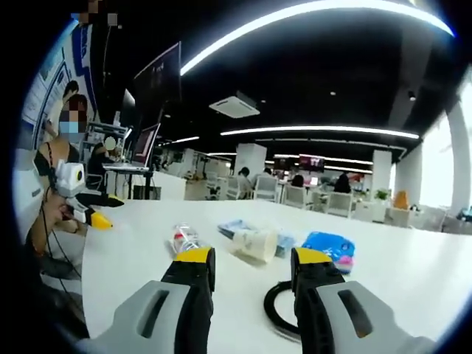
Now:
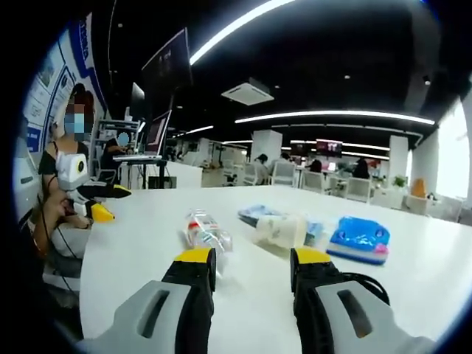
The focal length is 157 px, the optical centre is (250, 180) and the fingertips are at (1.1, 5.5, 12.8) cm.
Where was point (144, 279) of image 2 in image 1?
[138, 281]
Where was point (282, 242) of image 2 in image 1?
[254, 253]
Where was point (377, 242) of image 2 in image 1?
[343, 254]
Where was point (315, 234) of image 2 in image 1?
[285, 247]
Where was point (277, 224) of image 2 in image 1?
[250, 237]
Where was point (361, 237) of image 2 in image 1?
[327, 250]
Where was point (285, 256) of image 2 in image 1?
[257, 265]
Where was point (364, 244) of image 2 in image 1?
[330, 256]
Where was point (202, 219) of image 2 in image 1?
[186, 231]
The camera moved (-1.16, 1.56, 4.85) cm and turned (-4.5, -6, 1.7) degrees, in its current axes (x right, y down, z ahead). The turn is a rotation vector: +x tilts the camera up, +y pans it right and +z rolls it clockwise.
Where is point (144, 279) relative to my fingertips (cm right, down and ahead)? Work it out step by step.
Match in image 1: (138, 281)
Lens distortion: too large to triangulate
Depth by eye ≈ 13.7 cm
Right of the camera ≈ -13.8 cm
Down from the camera ≈ 12.9 cm
Offset = (right, down, depth) - fingertips = (-13.8, 12.9, 13.7) - (1.1, 5.5, 12.8) = (-14.9, 7.4, 0.9) cm
Is that point where the fingertips would close? no
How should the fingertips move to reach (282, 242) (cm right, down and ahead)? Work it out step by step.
Match in image 1: (254, 253)
Lens distortion: too large to triangulate
Depth by eye ≈ 25.8 cm
Right of the camera ≈ 5.6 cm
Down from the camera ≈ 11.0 cm
Offset = (right, down, depth) - fingertips = (5.6, 11.0, 25.8) - (1.1, 5.5, 12.8) = (4.5, 5.5, 13.0) cm
Is that point where the fingertips would close? no
